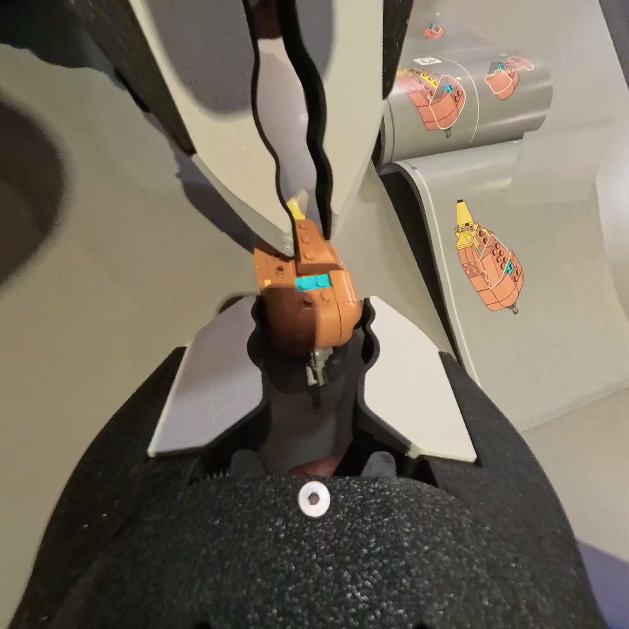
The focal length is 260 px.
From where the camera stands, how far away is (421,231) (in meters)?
0.176

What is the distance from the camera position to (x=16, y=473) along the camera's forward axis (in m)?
0.117

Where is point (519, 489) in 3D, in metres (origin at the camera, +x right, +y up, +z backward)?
(0.043, -0.037, -0.056)

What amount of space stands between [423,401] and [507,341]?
119mm

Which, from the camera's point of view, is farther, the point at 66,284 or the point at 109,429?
the point at 66,284

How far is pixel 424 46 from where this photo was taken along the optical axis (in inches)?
8.29

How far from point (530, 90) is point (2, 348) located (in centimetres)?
34.4

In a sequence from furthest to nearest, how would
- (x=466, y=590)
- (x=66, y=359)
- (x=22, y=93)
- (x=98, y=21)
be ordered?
1. (x=22, y=93)
2. (x=66, y=359)
3. (x=98, y=21)
4. (x=466, y=590)

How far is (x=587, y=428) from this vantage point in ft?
0.510

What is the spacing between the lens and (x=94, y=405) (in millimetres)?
127

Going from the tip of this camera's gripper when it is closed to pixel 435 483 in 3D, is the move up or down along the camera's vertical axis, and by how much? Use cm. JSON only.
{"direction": "down", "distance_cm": 4.5}

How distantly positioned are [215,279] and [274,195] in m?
0.071

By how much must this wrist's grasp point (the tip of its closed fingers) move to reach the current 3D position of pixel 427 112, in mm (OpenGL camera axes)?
(71, 119, -22)

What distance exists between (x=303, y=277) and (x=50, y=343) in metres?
0.131

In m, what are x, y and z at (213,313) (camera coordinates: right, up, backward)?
(-0.056, 0.001, -0.146)

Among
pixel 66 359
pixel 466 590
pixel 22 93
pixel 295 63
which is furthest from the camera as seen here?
pixel 22 93

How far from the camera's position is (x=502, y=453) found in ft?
0.205

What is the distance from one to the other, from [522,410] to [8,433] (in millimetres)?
260

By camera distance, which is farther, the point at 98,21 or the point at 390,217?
the point at 390,217

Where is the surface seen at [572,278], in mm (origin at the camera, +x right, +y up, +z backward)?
(167, 23, -171)

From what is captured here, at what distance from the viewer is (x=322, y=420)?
0.455 ft

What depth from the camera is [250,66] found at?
2.98 inches

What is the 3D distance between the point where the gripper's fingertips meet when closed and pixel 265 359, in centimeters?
4.2

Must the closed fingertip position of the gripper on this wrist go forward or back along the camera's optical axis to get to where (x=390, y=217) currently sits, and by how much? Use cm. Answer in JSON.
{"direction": "forward", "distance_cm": 3.1}

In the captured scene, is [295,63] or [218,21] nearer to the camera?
[218,21]

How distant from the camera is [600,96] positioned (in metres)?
0.234

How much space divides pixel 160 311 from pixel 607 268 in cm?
28.4
